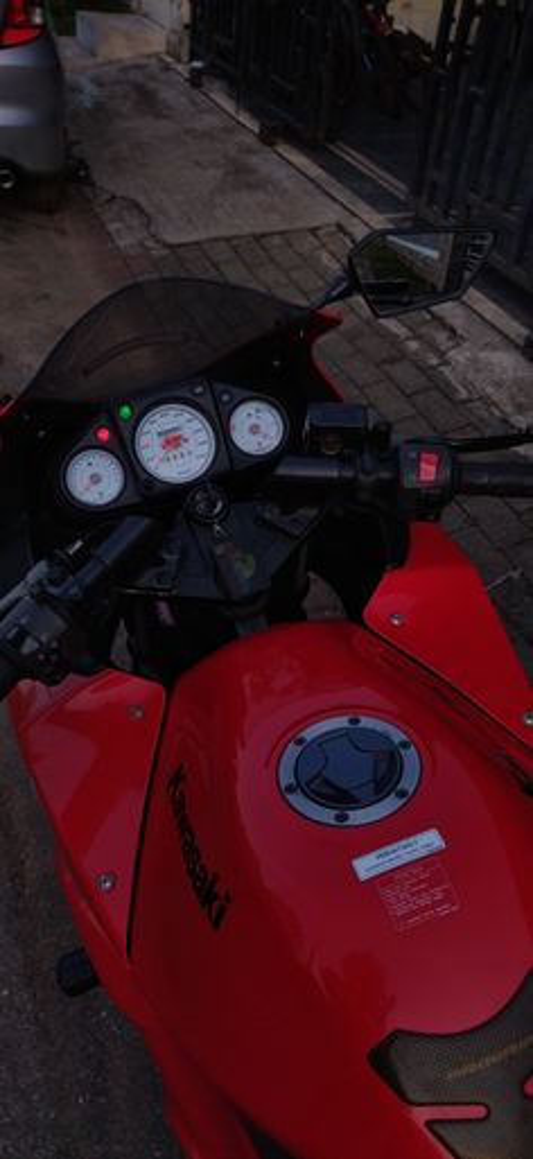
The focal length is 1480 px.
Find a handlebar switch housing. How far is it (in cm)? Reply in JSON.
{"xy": [425, 475], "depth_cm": 144.3}
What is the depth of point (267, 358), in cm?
159.1
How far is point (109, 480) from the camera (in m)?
1.470
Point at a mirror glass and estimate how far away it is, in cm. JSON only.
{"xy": [418, 267], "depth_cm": 159.8}
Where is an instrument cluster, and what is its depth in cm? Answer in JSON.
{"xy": [170, 443], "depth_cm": 147.1}
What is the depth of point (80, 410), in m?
1.544
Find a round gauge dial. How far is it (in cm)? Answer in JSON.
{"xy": [175, 443], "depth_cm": 147.1}
